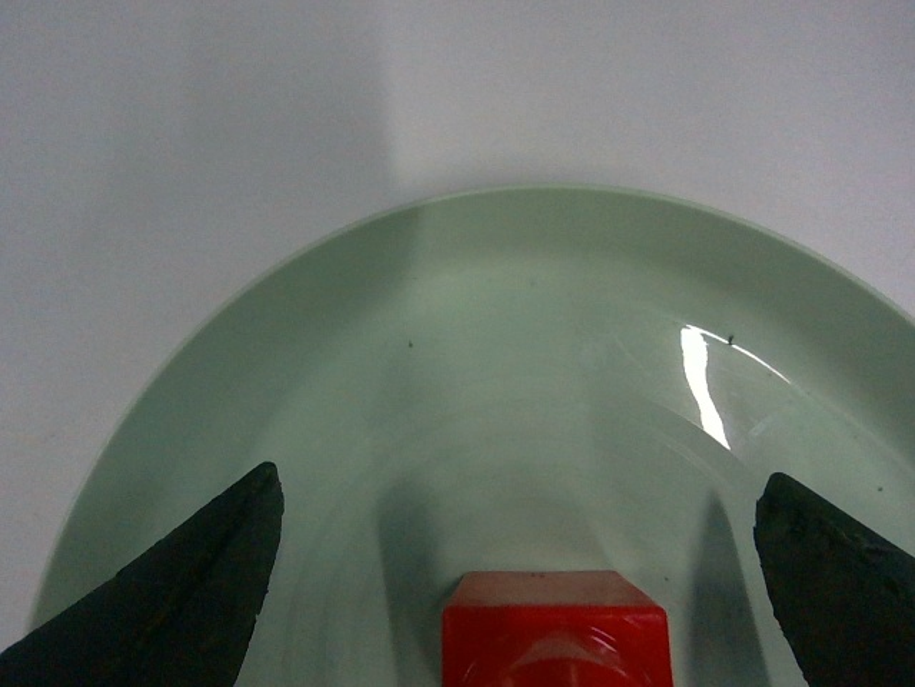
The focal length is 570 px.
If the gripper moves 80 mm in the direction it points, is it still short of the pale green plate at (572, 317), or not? Nope
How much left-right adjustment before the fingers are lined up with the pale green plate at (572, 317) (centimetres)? Looks like 1.4 cm to the right.
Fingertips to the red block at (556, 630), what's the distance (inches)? My estimate: 1.0 in.
